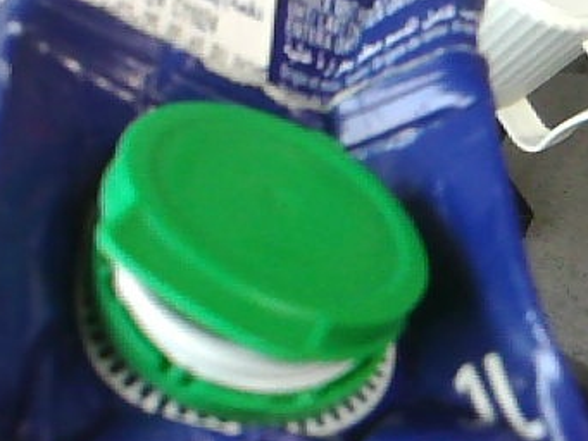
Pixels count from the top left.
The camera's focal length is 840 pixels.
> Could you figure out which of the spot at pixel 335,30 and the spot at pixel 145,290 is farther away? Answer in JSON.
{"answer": "spot at pixel 335,30"}
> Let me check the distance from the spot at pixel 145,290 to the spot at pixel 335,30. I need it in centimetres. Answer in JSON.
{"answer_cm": 5.0}
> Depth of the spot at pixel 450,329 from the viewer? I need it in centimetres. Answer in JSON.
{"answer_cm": 8.0}
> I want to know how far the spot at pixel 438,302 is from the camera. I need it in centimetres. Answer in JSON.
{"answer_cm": 8.2}
